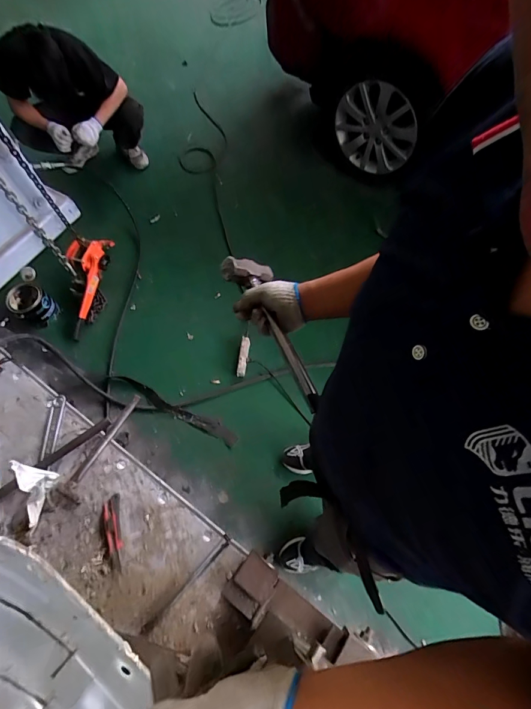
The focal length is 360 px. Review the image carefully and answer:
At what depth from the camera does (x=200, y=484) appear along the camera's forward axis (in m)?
1.409

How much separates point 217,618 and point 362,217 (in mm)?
2152

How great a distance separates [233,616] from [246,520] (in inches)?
20.66

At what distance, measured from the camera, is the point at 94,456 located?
0.958 metres

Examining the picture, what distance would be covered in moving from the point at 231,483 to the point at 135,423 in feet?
1.518

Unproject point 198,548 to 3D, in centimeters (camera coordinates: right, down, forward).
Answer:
(-16.1, 46.3, 86.7)

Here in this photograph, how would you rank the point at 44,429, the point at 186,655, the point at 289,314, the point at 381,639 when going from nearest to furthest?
the point at 289,314 → the point at 186,655 → the point at 44,429 → the point at 381,639

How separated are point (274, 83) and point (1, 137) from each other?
5.816 ft

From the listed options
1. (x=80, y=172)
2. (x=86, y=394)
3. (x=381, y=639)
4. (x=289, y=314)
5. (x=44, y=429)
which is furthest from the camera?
(x=80, y=172)

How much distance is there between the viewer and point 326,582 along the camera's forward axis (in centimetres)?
129.5

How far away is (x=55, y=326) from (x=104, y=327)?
0.230m

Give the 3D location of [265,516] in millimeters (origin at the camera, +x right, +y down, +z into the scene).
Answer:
(-1, 596, 1336)

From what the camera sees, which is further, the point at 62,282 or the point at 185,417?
the point at 62,282

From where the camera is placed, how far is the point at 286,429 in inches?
56.68

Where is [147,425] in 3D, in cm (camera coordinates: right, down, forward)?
(-48.7, 29.2, 149.4)

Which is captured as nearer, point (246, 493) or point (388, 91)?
point (246, 493)

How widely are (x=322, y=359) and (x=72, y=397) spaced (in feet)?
3.499

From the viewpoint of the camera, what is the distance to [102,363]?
166.3 cm

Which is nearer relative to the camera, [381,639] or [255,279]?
[255,279]

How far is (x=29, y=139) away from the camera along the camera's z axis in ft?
6.019

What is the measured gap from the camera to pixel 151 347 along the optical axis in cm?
173.8

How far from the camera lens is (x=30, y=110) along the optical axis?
66.87 inches

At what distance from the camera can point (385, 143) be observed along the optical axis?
5.830 feet
